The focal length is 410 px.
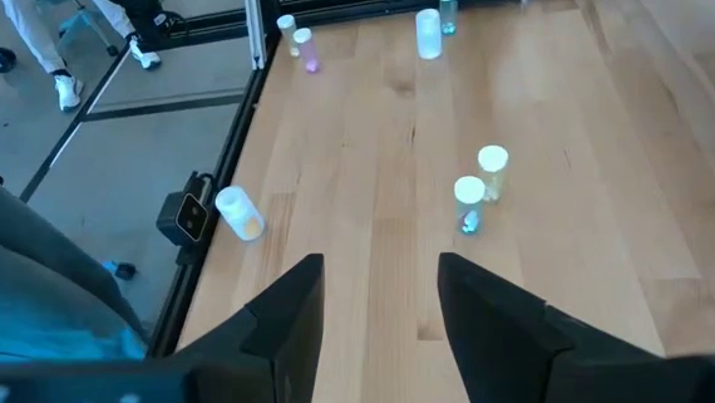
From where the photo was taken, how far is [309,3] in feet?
2.389

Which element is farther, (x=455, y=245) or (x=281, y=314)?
(x=455, y=245)

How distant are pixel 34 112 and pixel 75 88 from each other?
32.5 centimetres

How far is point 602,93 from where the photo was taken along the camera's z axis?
479 millimetres

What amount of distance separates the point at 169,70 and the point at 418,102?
7.736 ft

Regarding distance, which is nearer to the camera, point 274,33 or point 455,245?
point 455,245

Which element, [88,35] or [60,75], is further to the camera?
[88,35]

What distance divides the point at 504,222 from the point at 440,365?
155 millimetres

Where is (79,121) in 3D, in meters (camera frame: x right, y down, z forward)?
(-1.632, -0.472, 2.325)

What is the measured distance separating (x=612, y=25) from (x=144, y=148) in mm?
2062

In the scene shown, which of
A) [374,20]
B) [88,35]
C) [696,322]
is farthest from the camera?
[88,35]

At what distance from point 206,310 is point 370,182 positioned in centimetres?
22.7

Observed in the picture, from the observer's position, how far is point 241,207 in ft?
1.394

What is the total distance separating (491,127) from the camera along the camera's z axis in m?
0.485

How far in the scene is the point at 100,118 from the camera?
2.294 metres

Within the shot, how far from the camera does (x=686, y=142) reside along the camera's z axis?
0.417m

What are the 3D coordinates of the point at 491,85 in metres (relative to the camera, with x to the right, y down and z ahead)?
(0.174, -0.151, 0.527)

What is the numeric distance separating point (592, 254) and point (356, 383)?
0.241m

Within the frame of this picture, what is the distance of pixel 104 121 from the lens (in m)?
2.268

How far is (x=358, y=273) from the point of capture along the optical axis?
40.8 cm

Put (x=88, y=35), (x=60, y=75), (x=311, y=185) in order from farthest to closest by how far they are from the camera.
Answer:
(x=88, y=35), (x=60, y=75), (x=311, y=185)

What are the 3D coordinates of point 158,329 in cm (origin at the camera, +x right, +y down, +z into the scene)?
(-20.6, 13.2, 41.4)

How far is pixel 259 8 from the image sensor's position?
0.659 metres
